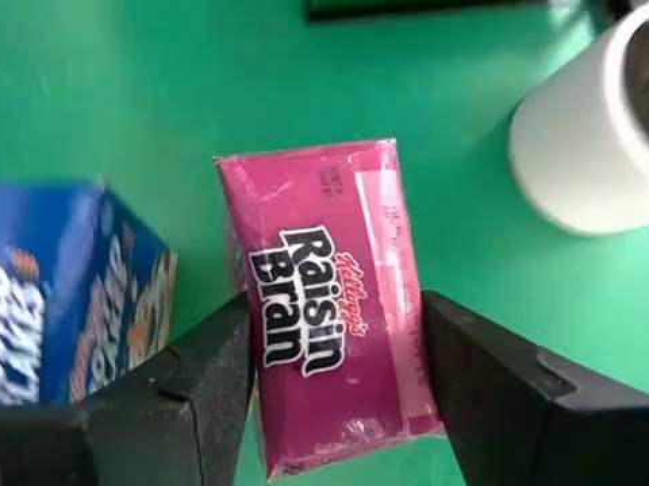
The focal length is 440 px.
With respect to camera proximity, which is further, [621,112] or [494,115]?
[494,115]

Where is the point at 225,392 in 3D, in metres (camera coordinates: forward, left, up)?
(0.074, 0.017, -0.025)

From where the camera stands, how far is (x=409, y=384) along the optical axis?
0.304ft

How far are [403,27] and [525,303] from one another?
172mm

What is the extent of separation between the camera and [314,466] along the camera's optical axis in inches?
3.57

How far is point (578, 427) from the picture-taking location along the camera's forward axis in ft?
0.180

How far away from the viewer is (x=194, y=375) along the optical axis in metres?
0.065

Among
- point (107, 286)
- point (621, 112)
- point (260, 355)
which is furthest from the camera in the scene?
point (621, 112)

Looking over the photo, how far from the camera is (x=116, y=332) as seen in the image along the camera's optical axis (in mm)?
124

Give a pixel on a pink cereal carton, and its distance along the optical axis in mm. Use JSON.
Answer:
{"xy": [330, 317], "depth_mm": 91}

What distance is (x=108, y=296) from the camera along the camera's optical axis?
0.114 m

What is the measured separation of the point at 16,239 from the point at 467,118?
0.234 metres

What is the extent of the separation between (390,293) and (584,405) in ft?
0.139

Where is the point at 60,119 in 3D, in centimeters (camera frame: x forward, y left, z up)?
(21.6, 13.3, 6.2)

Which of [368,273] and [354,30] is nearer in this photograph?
[368,273]

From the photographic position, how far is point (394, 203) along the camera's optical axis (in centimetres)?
9.8

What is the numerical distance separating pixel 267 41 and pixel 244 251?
191 mm

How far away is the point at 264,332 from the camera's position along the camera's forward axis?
0.088 m
